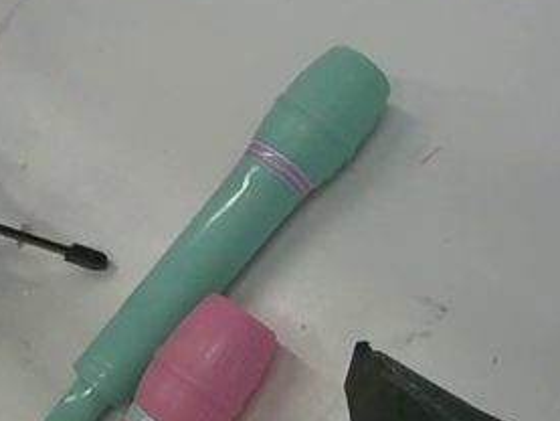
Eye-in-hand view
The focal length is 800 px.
Measured from the camera, the surface at (33, 316) is 42.3 centimetres away.
The surface at (164, 21) sits 49.4 centimetres from the camera.
Seen from the camera, of the surface at (275, 415) and the surface at (203, 39) the further one is the surface at (203, 39).
The 3D distance between the surface at (164, 21) and the surface at (203, 39) comes to 3.5 centimetres.
In this image, the depth of the surface at (241, 106) is roughly 44.3 centimetres.
Along the camera's viewing axis, the surface at (128, 179) is 44.6 centimetres out.
